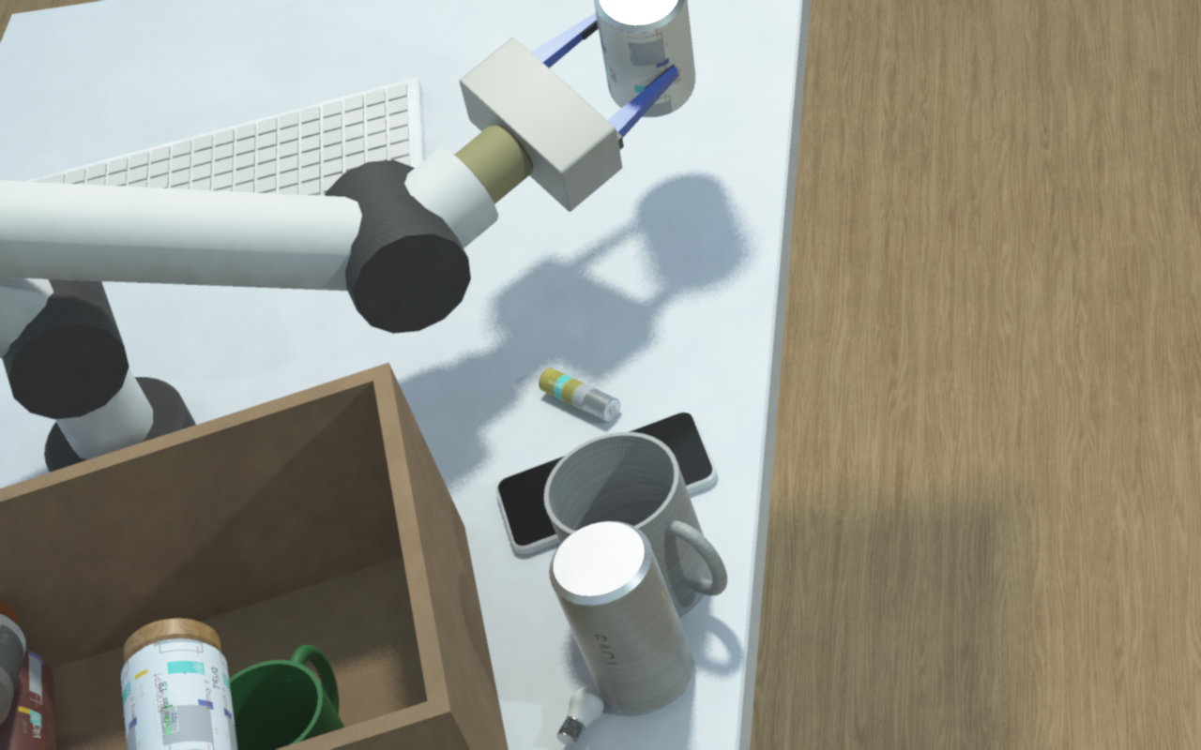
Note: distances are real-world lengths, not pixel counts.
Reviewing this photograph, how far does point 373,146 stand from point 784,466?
1.058m

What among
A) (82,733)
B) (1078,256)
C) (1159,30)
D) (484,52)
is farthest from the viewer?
(1159,30)

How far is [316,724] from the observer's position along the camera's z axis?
1597 mm

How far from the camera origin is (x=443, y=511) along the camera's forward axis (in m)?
1.740

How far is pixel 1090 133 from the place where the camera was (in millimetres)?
3307

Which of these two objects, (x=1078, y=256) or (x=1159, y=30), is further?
(x=1159, y=30)

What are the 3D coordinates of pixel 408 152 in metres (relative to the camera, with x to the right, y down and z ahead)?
(-0.155, -0.180, 2.104)

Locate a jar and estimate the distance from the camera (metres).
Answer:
(176, 688), 1.559 metres

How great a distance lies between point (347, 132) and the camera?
214.3 centimetres

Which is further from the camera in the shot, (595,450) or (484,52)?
(484,52)

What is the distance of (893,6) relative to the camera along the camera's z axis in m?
3.585

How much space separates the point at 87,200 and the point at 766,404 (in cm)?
48.9

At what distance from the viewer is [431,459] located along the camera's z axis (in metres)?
1.763

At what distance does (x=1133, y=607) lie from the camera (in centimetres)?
278.6

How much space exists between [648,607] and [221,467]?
12.50 inches

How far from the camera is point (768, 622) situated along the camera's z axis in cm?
290.1

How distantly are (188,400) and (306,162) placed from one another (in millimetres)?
248

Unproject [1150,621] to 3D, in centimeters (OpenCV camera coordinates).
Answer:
(58.5, 26.2, 276.8)
